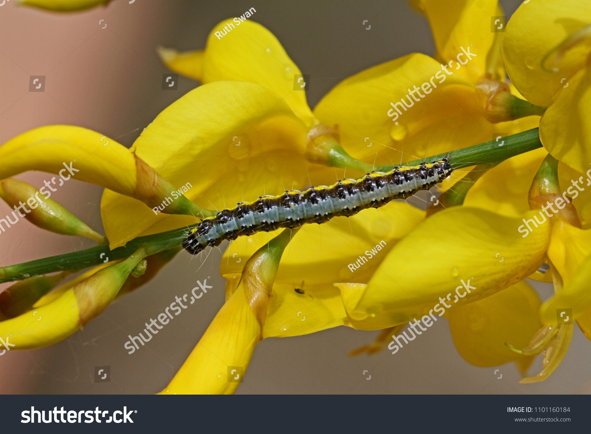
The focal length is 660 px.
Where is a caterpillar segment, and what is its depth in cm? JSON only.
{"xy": [315, 204], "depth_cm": 6.1}
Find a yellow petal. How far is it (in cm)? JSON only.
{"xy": [214, 154], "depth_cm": 5.9}
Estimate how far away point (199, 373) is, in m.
0.052
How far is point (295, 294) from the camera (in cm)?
6.2
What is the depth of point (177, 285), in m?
0.081
